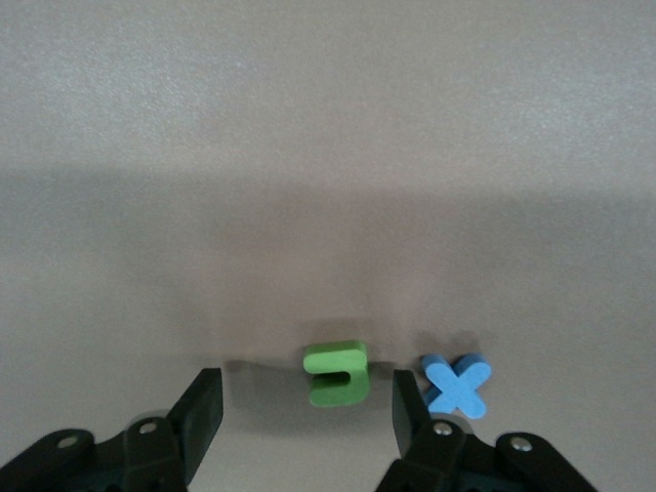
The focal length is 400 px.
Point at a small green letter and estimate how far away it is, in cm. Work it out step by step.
Pixel: (338, 364)
Endpoints: (333, 342), (340, 405)
Span in pixels = sqrt((340 - 333)^2 + (405 - 342)^2) = 63 px
Actual span: about 2.4 cm
Depth = focal length * actual span / span in pixels = 400 * 2.4 / 63 = 15.2 cm
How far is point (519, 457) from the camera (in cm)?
9.8
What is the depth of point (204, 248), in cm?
14.8
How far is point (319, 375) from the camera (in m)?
0.156
